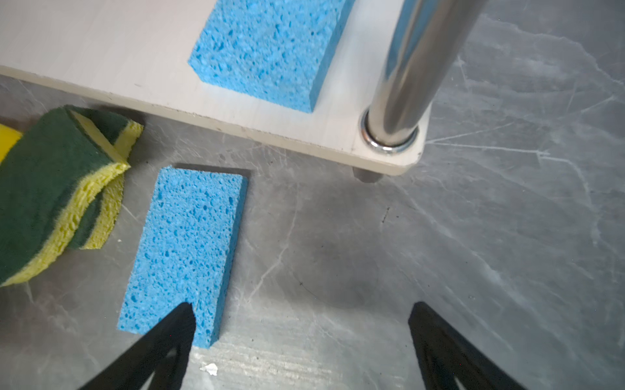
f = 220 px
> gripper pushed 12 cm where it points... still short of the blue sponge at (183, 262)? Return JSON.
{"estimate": false}
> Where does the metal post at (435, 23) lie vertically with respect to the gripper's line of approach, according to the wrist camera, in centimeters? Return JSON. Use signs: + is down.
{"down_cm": -9.7}
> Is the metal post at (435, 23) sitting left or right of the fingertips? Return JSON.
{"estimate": "right"}
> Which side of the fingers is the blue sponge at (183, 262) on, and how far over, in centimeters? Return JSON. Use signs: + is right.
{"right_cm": -9.3}
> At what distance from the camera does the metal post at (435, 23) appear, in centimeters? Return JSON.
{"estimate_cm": 5.3}
